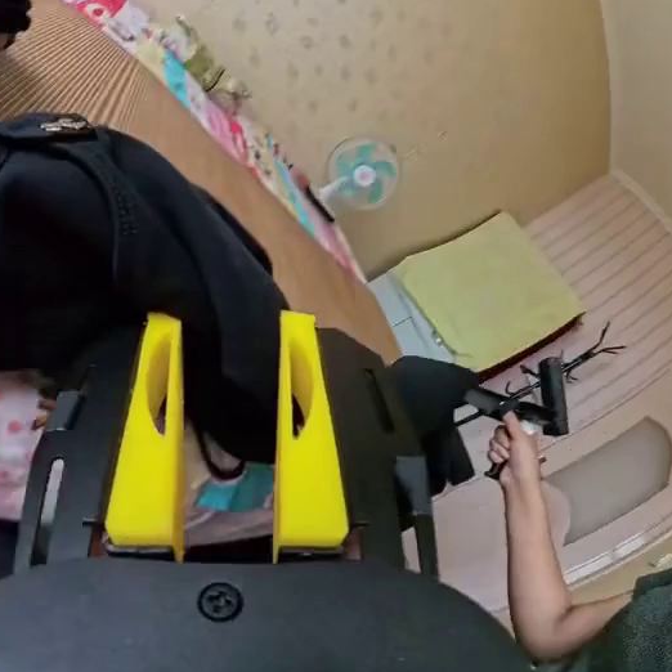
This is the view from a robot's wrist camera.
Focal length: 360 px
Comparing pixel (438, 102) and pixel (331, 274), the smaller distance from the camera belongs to pixel (331, 274).
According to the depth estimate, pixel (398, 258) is 268 cm from the camera.
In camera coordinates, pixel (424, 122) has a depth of 183 cm.
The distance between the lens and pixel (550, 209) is 277 cm.
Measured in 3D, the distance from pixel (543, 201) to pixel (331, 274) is 245 cm.
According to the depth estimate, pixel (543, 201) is 267 cm from the camera.
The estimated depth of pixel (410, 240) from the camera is 257 cm.
